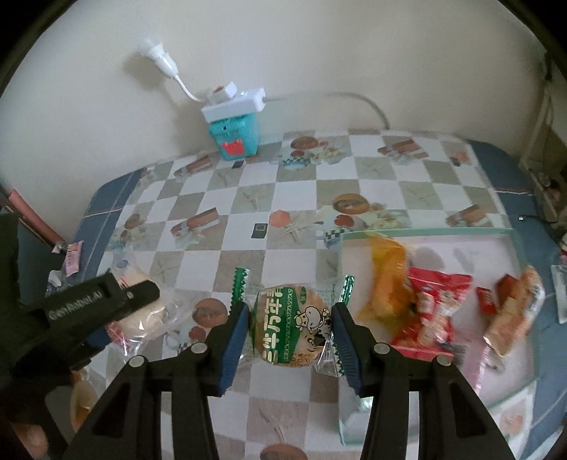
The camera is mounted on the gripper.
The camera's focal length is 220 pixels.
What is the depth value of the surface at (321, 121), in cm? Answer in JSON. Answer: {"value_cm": 38.6}
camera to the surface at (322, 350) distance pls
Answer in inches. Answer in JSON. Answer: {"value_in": 4.3}
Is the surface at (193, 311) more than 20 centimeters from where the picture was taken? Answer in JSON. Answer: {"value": true}
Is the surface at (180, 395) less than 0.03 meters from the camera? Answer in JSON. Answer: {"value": false}
